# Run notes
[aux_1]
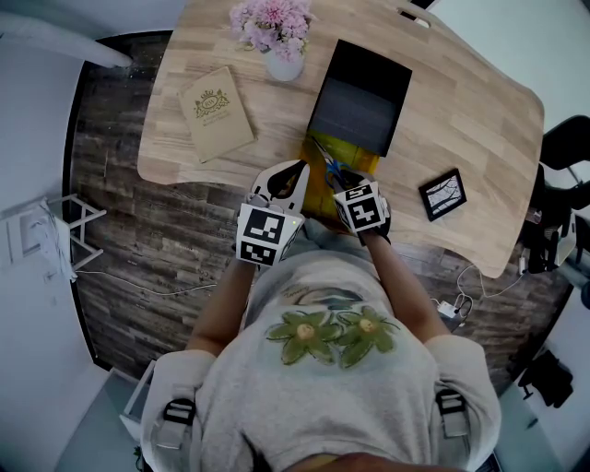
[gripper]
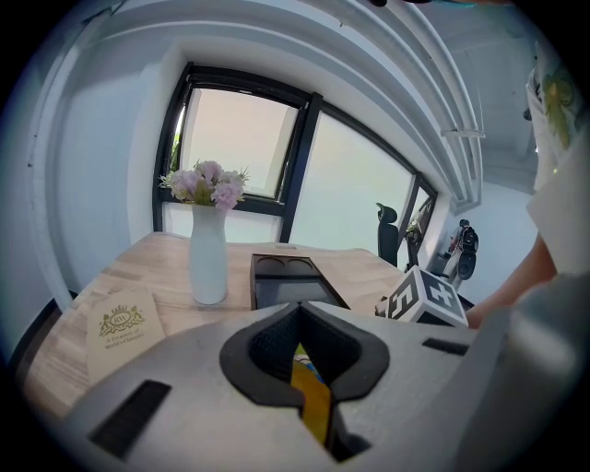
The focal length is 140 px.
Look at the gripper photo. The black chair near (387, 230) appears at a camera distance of 1.07 metres.
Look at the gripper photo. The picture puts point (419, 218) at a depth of 2.15 metres.
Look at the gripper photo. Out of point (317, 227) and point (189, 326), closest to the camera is point (189, 326).
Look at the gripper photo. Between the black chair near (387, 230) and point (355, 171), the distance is 0.62 metres.
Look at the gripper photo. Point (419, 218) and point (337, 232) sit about 2.12 metres from each other.
